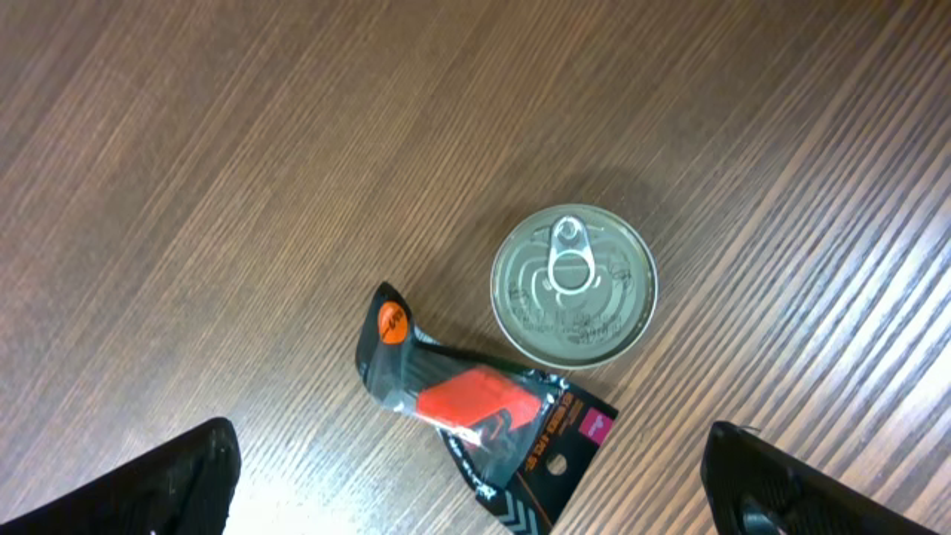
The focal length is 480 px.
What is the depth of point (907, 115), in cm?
23.4
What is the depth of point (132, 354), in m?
0.292
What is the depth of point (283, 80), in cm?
28.1
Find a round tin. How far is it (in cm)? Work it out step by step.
Location: (572, 268)
Edge pixels: (492, 286), (657, 286)
Size in the image = 657 − 492 = 165 px
Actual size ≈ 7.7 cm
Distance = focal length × actual size ÷ size in the image = 480 × 7.7 ÷ 165 = 22.4 cm
